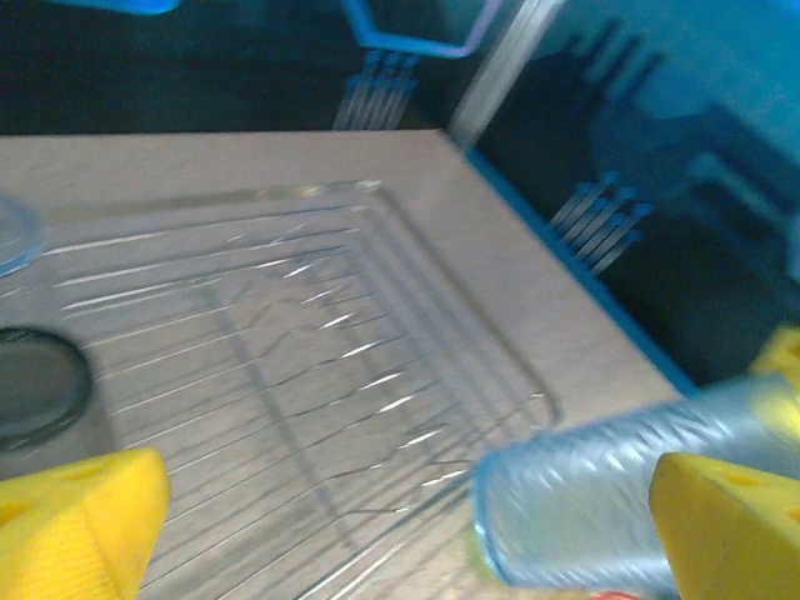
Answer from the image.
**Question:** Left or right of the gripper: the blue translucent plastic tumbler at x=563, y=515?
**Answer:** right

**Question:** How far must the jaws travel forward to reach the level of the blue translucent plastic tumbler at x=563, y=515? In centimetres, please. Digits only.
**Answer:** 7.9

